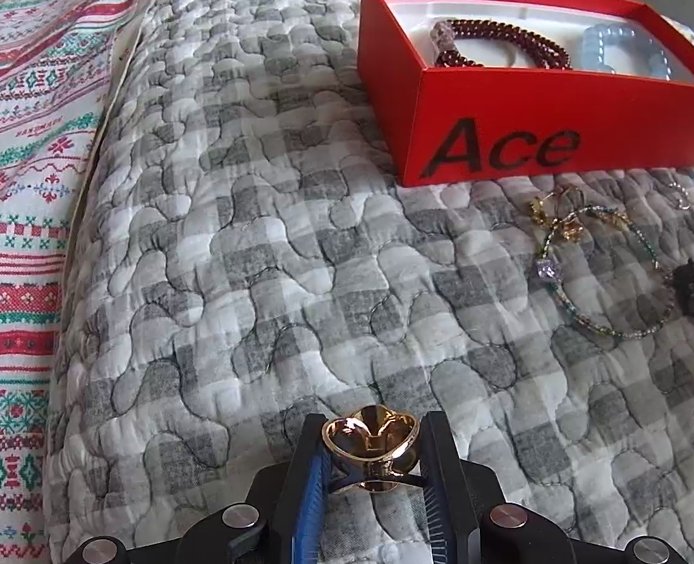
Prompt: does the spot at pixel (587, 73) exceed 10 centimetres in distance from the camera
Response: Yes.

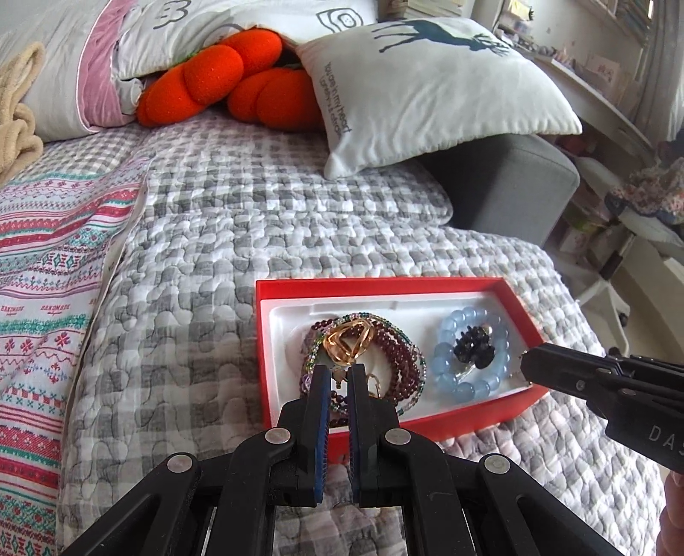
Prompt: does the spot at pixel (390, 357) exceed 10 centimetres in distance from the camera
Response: Yes.

